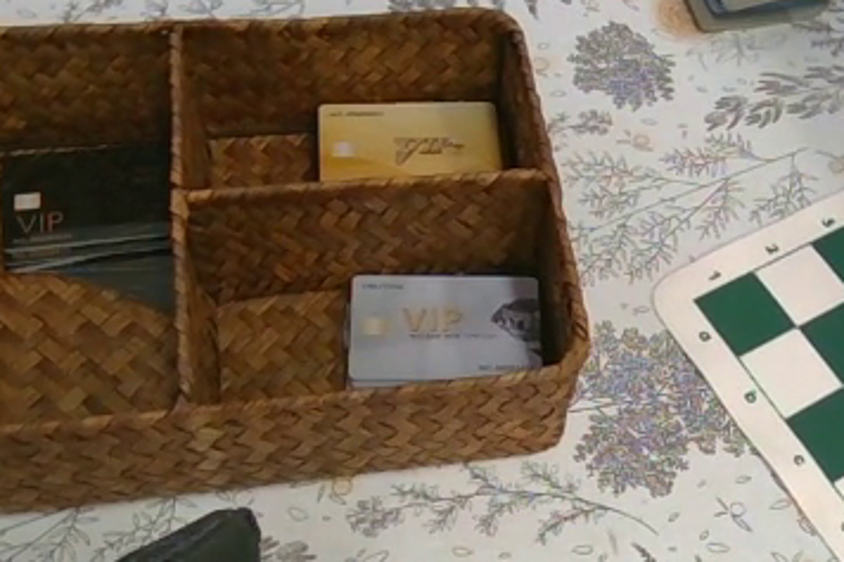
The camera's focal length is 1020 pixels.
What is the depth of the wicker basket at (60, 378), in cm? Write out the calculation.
True size ≈ 20.3 cm
Edge pixels: (208, 24), (226, 486)
Apparent size = √((226 - 208)² + (486 - 24)²) = 462 px
Distance = focal length × true size / apparent size = 1020 × 20.3 / 462 = 44.8 cm
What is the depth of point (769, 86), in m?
0.571
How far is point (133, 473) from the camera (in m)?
0.398
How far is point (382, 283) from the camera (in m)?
0.467
